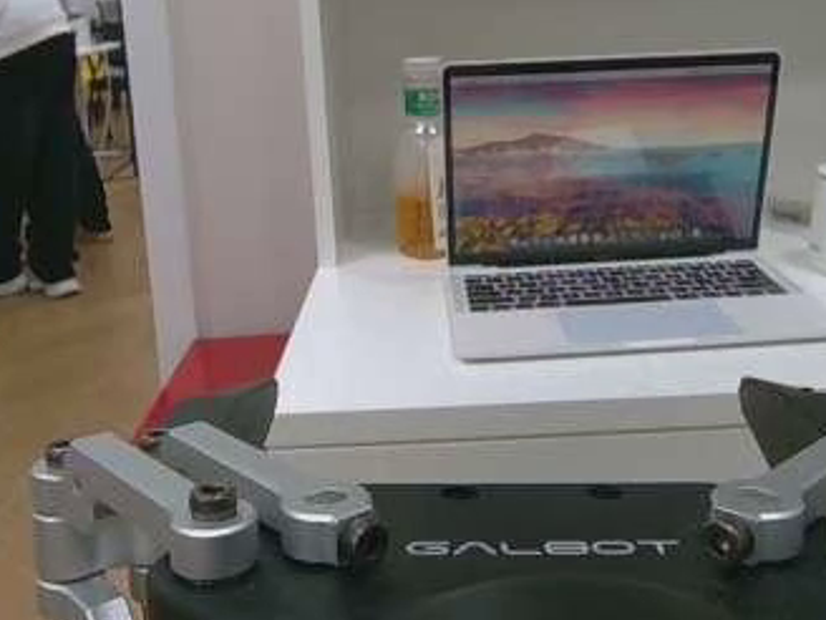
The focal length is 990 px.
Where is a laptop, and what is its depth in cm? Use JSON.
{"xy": [603, 180], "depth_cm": 91.0}
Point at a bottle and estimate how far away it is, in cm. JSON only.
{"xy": [419, 157], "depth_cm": 99.1}
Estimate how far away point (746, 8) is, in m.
1.20
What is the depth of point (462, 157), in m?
0.89
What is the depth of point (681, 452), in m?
0.69
